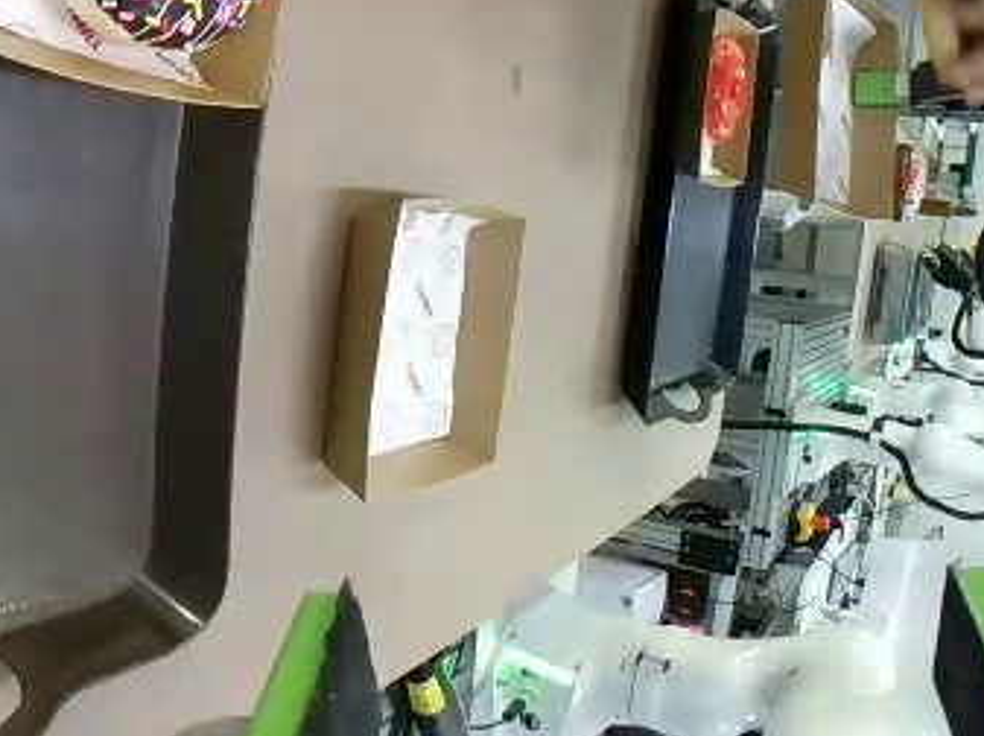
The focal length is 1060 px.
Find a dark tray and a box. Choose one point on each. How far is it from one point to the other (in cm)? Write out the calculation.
Dark tray: pixel (705, 311), depth ≈ 101.8 cm
Box: pixel (489, 258), depth ≈ 58.7 cm
Offset across the image ≈ 15.6 cm
Depth offset = 101.8 - 58.7 = 43.1 cm
Distance = √(offset across the image² + depth offset²) = √(15.6² + 43.1²) = 45.8 cm
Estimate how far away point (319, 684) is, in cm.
11.1
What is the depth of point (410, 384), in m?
0.55
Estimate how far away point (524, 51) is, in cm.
61.5
